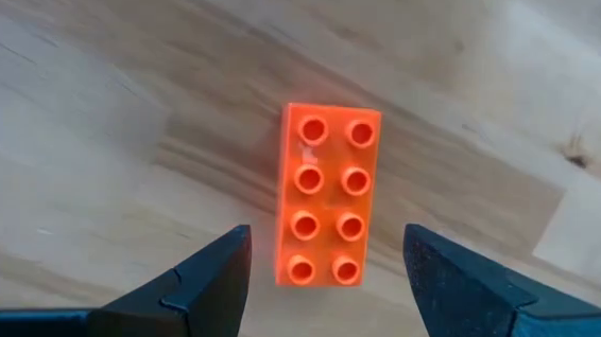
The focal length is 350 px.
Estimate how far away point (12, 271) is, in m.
0.127
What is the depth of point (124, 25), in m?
0.120
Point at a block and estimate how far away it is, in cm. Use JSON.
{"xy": [330, 132], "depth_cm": 11.4}
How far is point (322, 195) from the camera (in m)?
0.117
